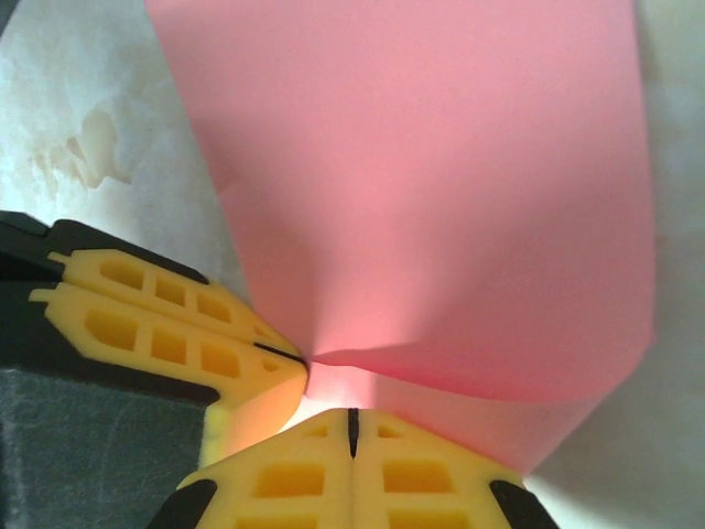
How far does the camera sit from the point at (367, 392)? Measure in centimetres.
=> 10.9 centimeters.
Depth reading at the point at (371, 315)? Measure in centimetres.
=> 10.3 centimeters.
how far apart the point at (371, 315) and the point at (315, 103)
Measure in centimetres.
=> 5.1 centimeters.
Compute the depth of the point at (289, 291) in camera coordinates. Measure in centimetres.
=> 11.8 centimeters.
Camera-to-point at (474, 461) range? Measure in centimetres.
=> 6.9 centimeters.
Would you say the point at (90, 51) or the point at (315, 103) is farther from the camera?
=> The point at (90, 51).
